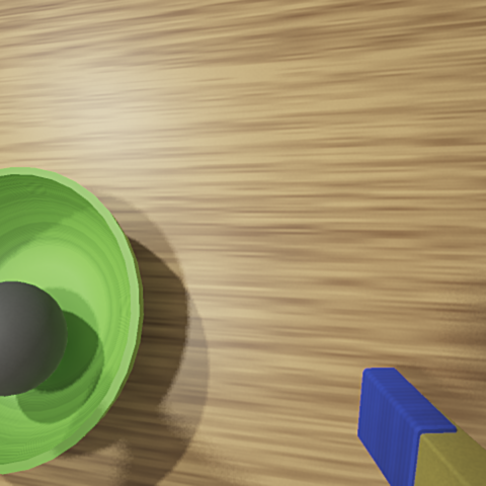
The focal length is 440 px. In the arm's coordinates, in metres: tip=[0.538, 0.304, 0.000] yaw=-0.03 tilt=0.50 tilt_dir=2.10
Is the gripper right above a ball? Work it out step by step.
Ball: pixel (7, 338)
Spot straight below the gripper: (208, 384)
Offset right in the image ≈ -0.060 m
Offset up in the image ≈ 0.019 m
Image right, in the arm's axes = (cos(yaw), sin(yaw)) = (cos(-0.03), sin(-0.03)) = (1.000, -0.030)
Image up, in the arm's axes = (-sin(yaw), cos(yaw)) = (0.030, 1.000)
Move = offset right * image right + offset up * image up = -0.060 * (1.000, -0.030) + 0.019 * (0.030, 1.000) = (-0.059, 0.021) m
New position = tip + move = (0.538, 0.304) + (-0.059, 0.021) = (0.479, 0.325) m
Distance to move = sqrt((-0.059)^2 + 0.021^2) = 0.063 m
Lined up (within 0.02 m)? 0.063 >= 0.02, so no
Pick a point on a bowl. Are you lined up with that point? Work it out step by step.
Bowl: pixel (31, 248)
Spot straight below the gripper: (208, 384)
Offset right in the image ≈ -0.078 m
Offset up in the image ≈ 0.059 m
Image right, in the arm's axes = (cos(yaw), sin(yaw)) = (cos(-0.03), sin(-0.03)) = (1.000, -0.030)
Image up, in the arm's axes = (-sin(yaw), cos(yaw)) = (0.030, 1.000)
Move = offset right * image right + offset up * image up = -0.078 * (1.000, -0.030) + 0.059 * (0.030, 1.000) = (-0.076, 0.061) m
New position = tip + move = (0.538, 0.304) + (-0.076, 0.061) = (0.462, 0.365) m
Distance to move = sqrt((-0.076)^2 + 0.061^2) = 0.097 m
Lined up (within 0.02 m)? 0.097 >= 0.02, so no
